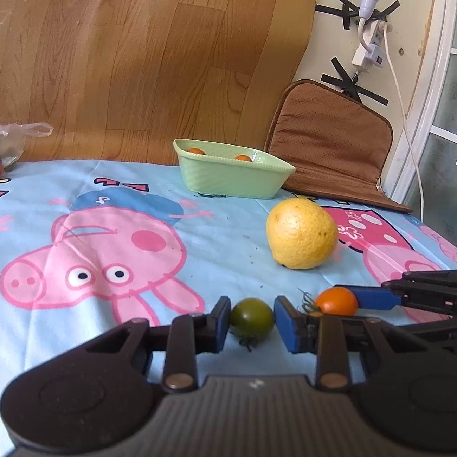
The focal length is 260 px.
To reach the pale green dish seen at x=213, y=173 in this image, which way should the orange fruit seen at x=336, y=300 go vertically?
up
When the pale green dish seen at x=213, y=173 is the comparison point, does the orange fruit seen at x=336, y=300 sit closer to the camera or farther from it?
closer
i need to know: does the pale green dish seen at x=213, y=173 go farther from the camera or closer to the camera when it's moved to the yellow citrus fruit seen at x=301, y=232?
closer
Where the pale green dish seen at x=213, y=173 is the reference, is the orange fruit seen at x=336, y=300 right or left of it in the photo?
right
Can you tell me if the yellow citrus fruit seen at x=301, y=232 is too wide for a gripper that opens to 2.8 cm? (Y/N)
Y.
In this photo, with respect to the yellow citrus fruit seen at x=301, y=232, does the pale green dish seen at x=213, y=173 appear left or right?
left
